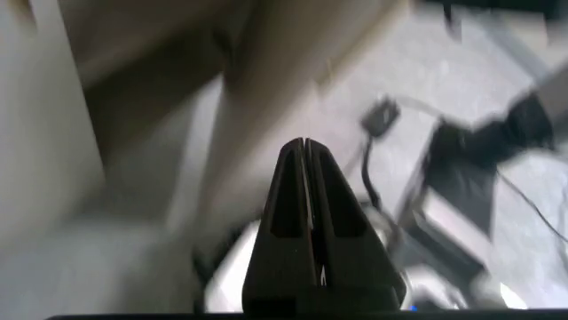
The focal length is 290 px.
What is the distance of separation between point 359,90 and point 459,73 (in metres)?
0.858

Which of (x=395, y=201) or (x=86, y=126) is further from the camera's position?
(x=395, y=201)

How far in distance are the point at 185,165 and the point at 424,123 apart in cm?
106.7

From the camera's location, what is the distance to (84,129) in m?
0.406

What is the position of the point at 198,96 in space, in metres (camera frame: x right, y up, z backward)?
(-0.246, 0.197, -0.844)

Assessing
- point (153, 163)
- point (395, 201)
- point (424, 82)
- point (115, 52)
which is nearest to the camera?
point (115, 52)

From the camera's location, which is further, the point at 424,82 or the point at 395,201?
the point at 424,82

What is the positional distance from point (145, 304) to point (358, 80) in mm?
1039

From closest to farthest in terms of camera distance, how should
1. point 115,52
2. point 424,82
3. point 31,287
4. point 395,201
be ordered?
point 115,52 < point 31,287 < point 395,201 < point 424,82

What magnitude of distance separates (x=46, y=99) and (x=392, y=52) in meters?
1.374

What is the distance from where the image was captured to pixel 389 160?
1121 mm

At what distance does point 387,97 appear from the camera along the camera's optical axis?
4.018ft

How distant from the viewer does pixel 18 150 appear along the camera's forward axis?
1.042 ft

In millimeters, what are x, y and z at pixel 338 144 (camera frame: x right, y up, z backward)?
(197, 68, -1020)

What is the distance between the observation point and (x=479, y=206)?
46.1 centimetres

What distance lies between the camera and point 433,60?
59.48 inches

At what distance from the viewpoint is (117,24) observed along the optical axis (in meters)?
0.375

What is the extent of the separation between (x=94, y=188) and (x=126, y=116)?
161 mm

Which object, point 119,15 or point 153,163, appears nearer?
point 119,15

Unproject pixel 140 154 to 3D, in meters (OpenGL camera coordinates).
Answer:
(-0.353, 0.024, -0.718)

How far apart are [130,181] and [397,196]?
88.0 cm

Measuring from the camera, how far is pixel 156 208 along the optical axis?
0.691 meters

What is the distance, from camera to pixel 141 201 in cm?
68.2
